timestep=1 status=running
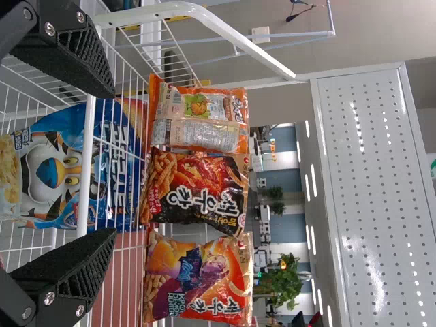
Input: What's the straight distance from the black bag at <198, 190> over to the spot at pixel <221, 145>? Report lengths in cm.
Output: 11 centimetres.
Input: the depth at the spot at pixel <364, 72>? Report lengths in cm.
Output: 56 centimetres.
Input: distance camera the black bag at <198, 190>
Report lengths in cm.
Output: 51 centimetres.
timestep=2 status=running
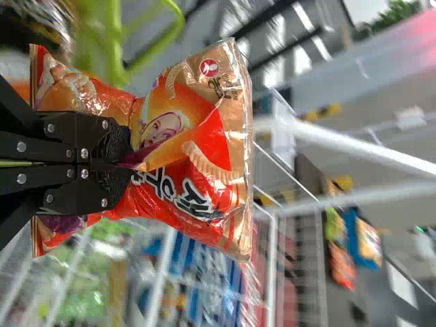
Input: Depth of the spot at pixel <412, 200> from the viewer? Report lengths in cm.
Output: 158 centimetres.
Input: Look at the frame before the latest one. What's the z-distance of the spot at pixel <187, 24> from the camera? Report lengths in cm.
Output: 197 centimetres.
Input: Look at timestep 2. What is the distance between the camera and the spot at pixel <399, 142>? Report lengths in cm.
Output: 145 centimetres.
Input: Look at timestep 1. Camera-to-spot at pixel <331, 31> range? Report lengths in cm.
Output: 146 centimetres.
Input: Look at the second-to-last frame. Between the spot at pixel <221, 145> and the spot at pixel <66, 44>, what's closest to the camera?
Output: The spot at pixel <66, 44>.
